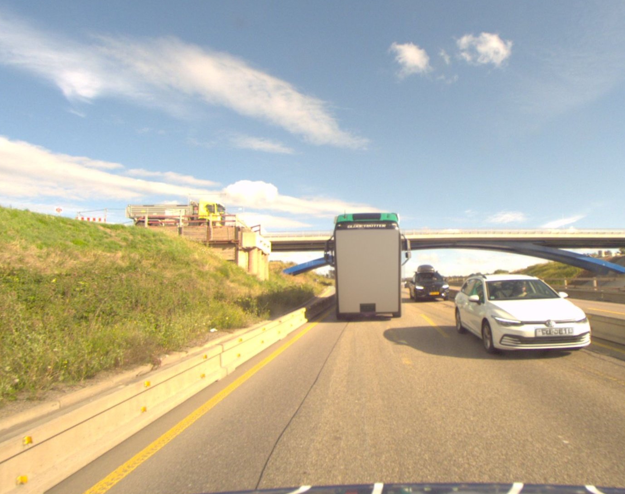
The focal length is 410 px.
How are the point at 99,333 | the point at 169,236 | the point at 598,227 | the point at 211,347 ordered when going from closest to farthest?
the point at 99,333 < the point at 211,347 < the point at 169,236 < the point at 598,227

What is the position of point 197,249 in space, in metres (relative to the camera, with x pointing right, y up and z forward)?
(-8.31, -0.30, 33.17)

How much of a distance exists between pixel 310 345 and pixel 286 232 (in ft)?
185

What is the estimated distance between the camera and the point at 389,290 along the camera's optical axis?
547 inches

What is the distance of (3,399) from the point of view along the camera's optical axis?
5.52 meters

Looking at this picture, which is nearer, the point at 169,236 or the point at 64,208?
the point at 169,236

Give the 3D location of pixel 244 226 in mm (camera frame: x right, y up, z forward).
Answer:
(-6503, 1961, 44388)

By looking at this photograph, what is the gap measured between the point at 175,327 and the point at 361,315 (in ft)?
18.3

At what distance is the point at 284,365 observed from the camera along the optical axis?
7.92m

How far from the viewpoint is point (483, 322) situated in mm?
7576

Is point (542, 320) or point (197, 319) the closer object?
point (542, 320)

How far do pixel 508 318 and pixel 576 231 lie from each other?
67.1m

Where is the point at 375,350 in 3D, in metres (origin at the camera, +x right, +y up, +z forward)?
(1.45, -2.27, 8.85)

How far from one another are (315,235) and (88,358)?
58.4 m

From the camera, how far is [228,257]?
125ft

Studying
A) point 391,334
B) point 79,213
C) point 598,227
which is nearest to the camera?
point 391,334

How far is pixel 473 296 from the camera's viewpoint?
28.8 feet

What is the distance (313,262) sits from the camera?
221ft

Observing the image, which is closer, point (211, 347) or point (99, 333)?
point (99, 333)

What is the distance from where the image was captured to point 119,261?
2172cm

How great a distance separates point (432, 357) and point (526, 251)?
70552 millimetres

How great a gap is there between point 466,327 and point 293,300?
12.9 meters

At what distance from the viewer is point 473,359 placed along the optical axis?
7.48m
